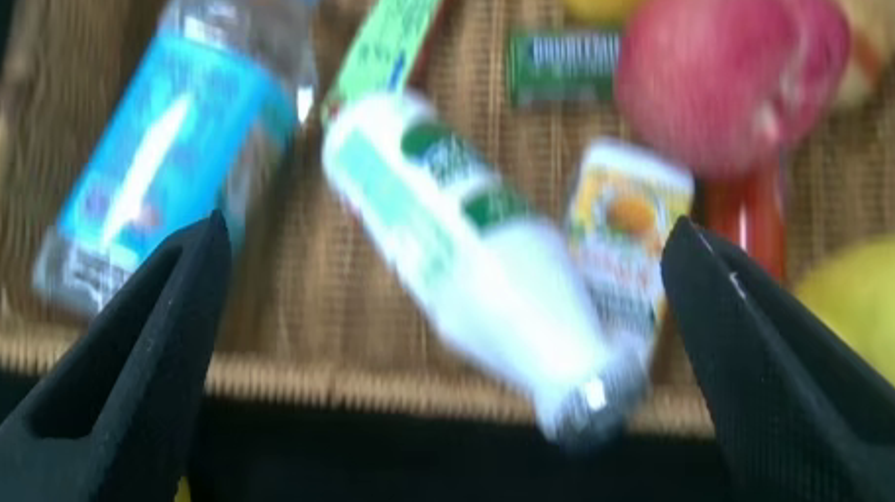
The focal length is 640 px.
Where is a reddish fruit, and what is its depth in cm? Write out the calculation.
Location: (737, 40)
Edges: (643, 5), (816, 121)
Size in pixels = √((816 - 643)² + (121 - 5)²) = 208 px
Physical size ≈ 6.9 cm
Depth = focal length × physical size / size in pixels = 640 × 6.9 / 208 = 21.2 cm
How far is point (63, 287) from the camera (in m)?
0.23
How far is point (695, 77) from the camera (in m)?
0.21
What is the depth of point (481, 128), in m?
0.28
